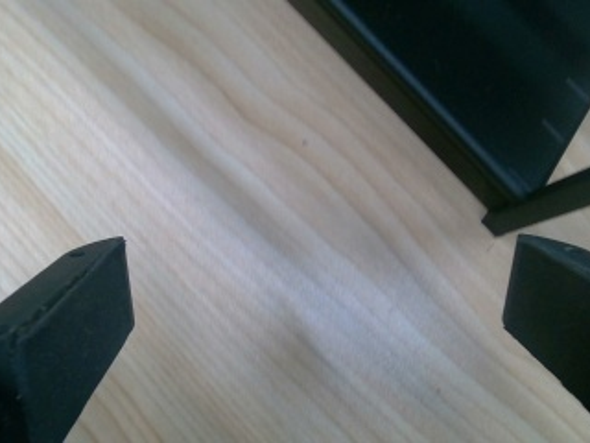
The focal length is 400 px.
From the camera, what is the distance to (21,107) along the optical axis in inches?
4.67

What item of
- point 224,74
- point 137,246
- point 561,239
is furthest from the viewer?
point 561,239

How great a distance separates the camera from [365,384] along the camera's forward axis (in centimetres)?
13.3

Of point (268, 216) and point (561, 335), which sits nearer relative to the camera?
point (561, 335)

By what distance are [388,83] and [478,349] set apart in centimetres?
11.1

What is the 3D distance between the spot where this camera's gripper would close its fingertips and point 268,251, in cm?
2.6

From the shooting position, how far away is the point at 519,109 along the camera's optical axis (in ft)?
0.599

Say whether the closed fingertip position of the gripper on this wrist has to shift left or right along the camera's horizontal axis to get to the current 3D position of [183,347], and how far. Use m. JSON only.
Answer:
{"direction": "left", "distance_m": 0.037}

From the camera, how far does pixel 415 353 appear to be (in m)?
0.143

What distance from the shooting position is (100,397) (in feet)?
0.342

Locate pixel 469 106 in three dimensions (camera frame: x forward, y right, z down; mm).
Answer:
(170, 73, -48)

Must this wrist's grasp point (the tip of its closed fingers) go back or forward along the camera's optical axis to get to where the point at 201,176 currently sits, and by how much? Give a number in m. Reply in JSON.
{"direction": "forward", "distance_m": 0.021}

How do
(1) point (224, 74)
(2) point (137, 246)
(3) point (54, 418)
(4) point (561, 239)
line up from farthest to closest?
(4) point (561, 239) → (1) point (224, 74) → (2) point (137, 246) → (3) point (54, 418)

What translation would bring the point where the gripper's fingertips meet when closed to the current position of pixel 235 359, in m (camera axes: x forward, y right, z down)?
(0.007, -0.023, 0.035)

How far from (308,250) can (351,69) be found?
0.085 metres

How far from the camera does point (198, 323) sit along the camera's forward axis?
119mm

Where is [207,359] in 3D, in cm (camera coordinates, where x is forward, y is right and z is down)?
(11.7, -2.6, 4.0)

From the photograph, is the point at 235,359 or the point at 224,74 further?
the point at 224,74

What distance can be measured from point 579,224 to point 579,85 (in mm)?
71

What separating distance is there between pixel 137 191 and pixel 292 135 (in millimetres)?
60

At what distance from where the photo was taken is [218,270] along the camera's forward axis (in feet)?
0.414

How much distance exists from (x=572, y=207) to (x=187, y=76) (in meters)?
0.144

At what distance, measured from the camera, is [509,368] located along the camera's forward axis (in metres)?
0.156

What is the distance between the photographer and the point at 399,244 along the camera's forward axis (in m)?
0.155

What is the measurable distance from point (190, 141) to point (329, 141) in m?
0.054

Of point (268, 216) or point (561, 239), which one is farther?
point (561, 239)

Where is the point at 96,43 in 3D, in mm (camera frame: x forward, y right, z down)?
(134, -68, -61)
